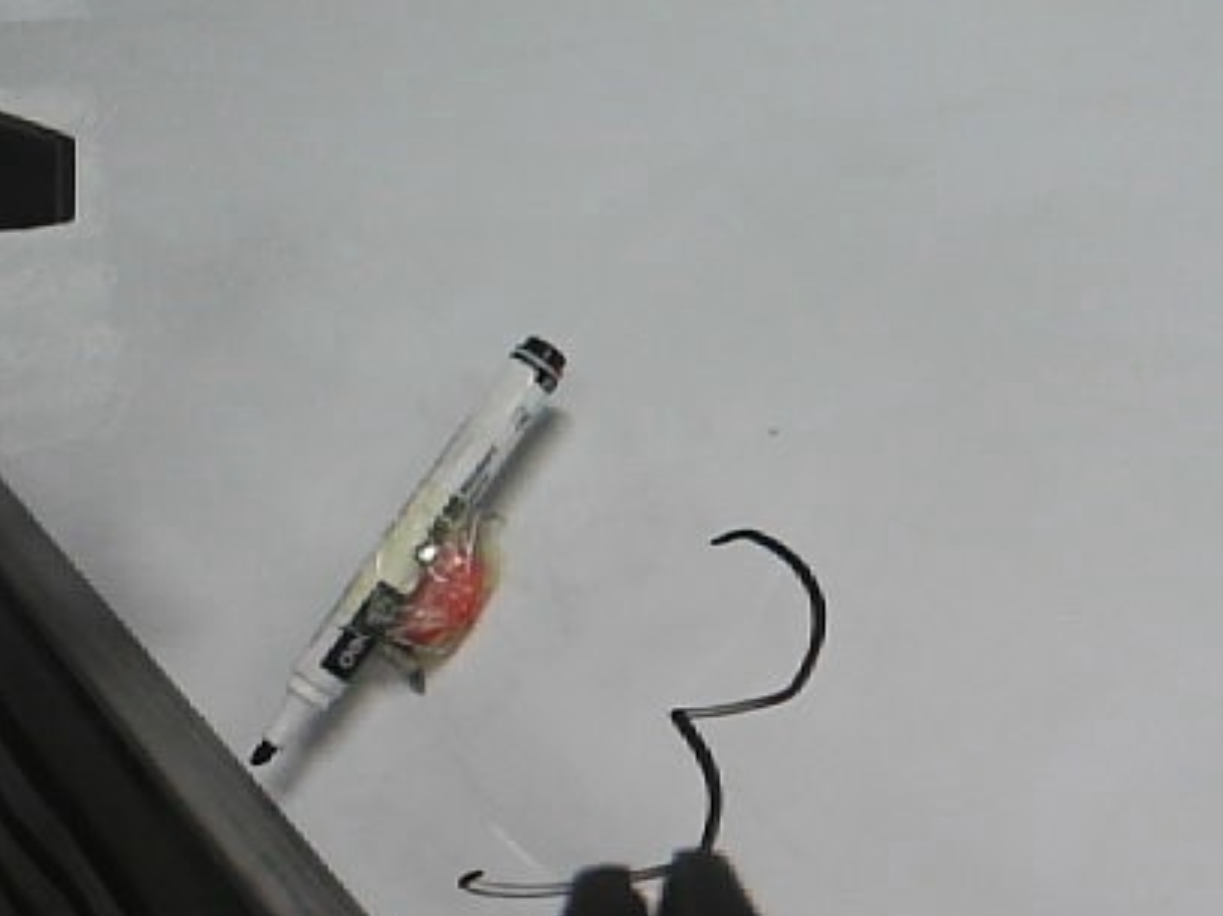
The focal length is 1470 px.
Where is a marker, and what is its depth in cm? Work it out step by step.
Location: (504, 417)
Opposite edges: (257, 768), (549, 347)
Size in the image = sqrt((549 - 257)**2 + (768 - 347)**2) = 512 px
Real size ~ 13.9 cm
Distance = focal length * real size / size in the image = 1470 * 13.9 / 512 = 39.9 cm
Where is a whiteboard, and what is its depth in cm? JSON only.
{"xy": [1107, 260], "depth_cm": 36.6}
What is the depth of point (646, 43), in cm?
48.9
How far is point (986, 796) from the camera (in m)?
0.318
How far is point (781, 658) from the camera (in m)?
0.357
